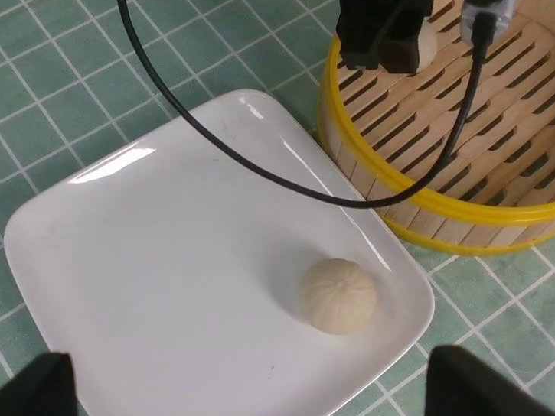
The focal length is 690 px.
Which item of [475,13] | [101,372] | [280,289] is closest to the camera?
[475,13]

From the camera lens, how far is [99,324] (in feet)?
1.572

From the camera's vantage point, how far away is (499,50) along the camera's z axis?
1.939ft

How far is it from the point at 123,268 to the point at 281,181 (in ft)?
0.444

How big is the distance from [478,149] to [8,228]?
0.355m

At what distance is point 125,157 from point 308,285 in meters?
0.176

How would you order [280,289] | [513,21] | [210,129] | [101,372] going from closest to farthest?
[101,372], [280,289], [210,129], [513,21]

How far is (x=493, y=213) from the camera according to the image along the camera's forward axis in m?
0.473

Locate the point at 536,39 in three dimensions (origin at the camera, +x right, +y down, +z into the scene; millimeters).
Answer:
(211, -139, 595)

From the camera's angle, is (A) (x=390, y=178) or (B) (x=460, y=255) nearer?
(A) (x=390, y=178)

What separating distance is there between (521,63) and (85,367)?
0.416 meters

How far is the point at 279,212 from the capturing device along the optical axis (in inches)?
20.82

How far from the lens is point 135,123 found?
0.561 metres

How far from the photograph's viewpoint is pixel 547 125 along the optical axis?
1.834 feet

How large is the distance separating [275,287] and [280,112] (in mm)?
142

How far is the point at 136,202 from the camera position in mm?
524

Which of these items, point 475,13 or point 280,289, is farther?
point 280,289

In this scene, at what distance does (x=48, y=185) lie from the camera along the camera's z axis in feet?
1.732

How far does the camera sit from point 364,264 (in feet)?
1.675

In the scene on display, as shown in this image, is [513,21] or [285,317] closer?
[285,317]

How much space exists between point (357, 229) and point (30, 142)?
26.7 cm

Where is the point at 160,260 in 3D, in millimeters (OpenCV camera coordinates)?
(-86, 39, 505)

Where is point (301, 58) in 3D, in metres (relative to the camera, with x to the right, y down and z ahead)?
(0.021, -0.130, 0.609)
